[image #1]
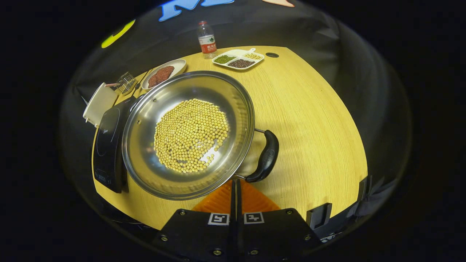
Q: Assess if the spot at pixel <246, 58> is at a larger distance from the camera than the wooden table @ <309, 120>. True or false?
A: True
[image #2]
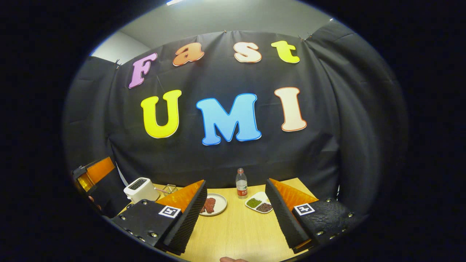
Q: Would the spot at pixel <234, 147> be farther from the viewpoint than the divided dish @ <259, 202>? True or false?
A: True
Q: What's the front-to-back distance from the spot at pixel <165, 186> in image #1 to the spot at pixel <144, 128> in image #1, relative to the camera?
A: 6.9cm
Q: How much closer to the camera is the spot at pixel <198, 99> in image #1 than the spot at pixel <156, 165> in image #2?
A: 41.7cm
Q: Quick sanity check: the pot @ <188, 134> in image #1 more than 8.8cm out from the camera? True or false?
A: True
